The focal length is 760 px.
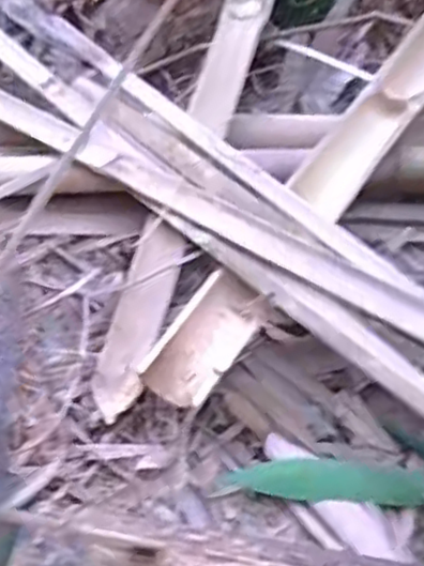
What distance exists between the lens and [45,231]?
826 mm

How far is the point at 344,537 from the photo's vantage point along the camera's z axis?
0.649 meters

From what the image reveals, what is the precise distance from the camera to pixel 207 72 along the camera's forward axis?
850mm

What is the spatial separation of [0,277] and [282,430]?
32.9 cm

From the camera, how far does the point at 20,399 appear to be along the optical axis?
27.09 inches

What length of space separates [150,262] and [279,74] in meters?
0.365

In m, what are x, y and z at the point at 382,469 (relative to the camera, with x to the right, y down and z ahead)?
(0.157, 0.174, 0.720)

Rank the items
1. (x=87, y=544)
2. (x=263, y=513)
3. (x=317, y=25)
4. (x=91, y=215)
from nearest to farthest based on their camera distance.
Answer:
1. (x=87, y=544)
2. (x=263, y=513)
3. (x=91, y=215)
4. (x=317, y=25)

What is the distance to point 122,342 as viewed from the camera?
718 mm

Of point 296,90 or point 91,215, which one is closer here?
point 91,215

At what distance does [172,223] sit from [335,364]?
0.209m

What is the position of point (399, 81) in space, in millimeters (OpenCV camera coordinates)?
(194, -209, 839)

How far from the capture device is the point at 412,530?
0.683 meters

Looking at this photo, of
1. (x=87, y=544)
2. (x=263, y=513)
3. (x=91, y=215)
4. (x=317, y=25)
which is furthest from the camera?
(x=317, y=25)

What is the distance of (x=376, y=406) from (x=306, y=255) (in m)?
0.190

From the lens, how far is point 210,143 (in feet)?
2.631

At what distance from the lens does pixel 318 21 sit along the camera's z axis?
37.85 inches

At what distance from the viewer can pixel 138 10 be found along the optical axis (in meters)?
0.935

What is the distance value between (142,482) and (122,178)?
0.303 m

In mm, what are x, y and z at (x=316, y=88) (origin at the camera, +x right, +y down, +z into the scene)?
(125, -238, 972)

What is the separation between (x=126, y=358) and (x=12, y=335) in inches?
4.48

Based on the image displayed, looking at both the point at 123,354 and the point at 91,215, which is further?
the point at 91,215

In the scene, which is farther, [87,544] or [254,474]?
[254,474]
